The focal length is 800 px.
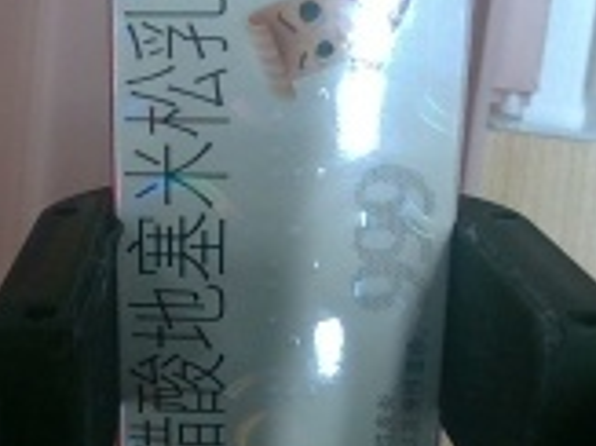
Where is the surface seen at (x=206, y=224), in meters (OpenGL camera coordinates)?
(-0.011, 0.000, -0.091)

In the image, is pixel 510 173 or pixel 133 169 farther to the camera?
pixel 510 173

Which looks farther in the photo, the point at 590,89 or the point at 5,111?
the point at 5,111

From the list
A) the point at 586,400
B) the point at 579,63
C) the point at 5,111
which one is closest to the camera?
the point at 586,400

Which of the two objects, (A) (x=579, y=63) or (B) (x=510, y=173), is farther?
(B) (x=510, y=173)

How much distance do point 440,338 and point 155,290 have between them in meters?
0.034

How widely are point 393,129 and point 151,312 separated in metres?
0.035

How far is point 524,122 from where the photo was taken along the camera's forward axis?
6.72 inches

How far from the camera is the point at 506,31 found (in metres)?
0.155

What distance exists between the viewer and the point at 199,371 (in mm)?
94

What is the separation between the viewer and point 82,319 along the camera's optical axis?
7.5 centimetres

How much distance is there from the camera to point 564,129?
17.8cm

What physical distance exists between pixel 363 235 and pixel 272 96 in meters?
0.019

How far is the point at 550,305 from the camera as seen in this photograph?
0.078 m

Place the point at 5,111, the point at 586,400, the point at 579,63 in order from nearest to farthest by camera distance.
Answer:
the point at 586,400 → the point at 579,63 → the point at 5,111

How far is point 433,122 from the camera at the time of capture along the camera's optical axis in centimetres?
9.0

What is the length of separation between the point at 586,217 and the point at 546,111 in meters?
0.121

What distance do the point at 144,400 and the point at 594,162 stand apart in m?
0.226

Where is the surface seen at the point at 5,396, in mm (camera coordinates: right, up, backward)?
(-28, -16, -72)

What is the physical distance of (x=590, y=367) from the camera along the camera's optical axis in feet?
0.247

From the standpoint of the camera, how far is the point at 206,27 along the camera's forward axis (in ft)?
0.286

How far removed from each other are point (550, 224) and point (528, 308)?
21.7 centimetres

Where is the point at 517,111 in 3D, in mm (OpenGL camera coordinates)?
(42, 22, -160)
